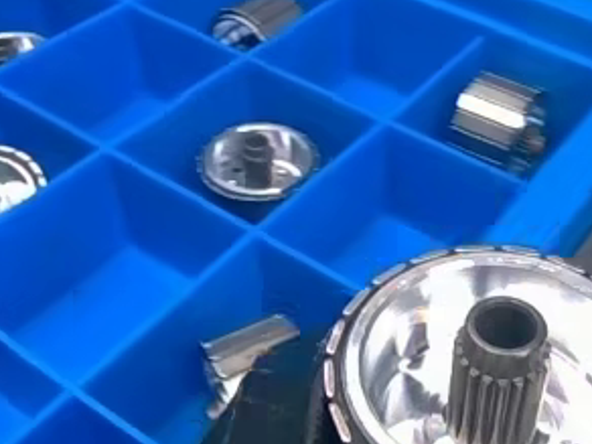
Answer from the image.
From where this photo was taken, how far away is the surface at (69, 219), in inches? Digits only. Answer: 8.8
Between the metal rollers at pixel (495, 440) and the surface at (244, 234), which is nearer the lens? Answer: metal rollers at pixel (495, 440)
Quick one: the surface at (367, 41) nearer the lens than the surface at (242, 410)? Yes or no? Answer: No
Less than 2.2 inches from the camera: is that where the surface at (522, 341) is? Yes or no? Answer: No
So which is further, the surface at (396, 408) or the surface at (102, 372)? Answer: surface at (102, 372)
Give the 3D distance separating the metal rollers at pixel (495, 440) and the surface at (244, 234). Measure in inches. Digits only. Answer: 5.3
